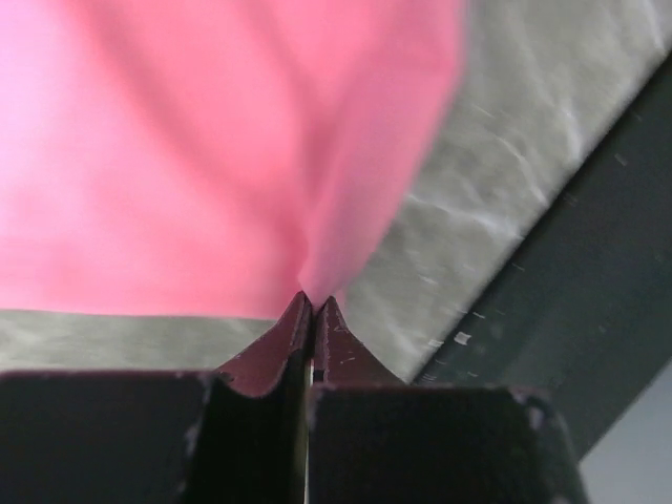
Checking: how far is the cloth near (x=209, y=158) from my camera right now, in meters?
0.148
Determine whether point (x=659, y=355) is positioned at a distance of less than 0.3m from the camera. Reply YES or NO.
YES
